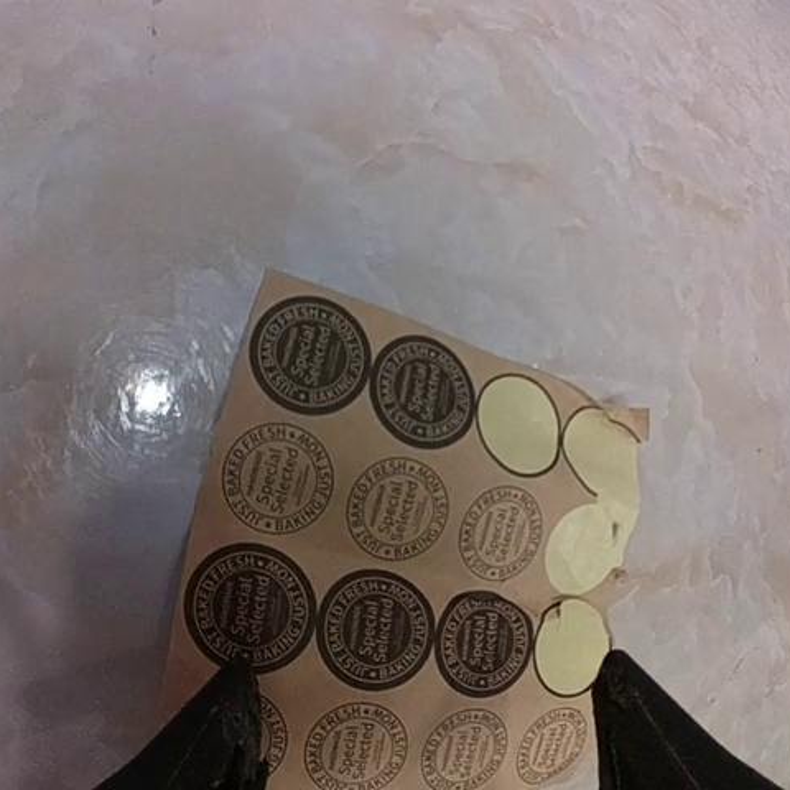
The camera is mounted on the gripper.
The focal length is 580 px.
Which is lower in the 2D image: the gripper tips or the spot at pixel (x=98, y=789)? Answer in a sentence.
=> The spot at pixel (x=98, y=789) is lower in the 2D image.
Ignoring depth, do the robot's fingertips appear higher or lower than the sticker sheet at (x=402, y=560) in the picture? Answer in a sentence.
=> The robot's fingertips are lower in the picture.
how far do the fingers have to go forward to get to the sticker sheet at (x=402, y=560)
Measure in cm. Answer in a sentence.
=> Depth-wise, along the approach, the sticker sheet at (x=402, y=560) lies in front of the fingers by 3.8 cm.
